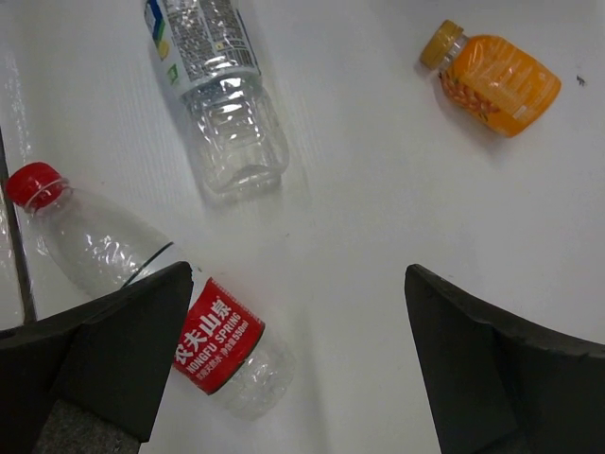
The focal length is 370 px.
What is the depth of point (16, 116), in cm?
27.2
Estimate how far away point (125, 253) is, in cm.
25.1
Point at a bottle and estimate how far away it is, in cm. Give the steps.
Position in the image: (490, 78)
Edges: (432, 36), (541, 114)
Apparent span = sqrt((541 - 432)^2 + (114 - 36)^2) = 134 px
Real span ≈ 11.6 cm
Depth = focal length * real span / apparent span = 370 * 11.6 / 134 = 32.0 cm
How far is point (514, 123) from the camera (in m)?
0.33
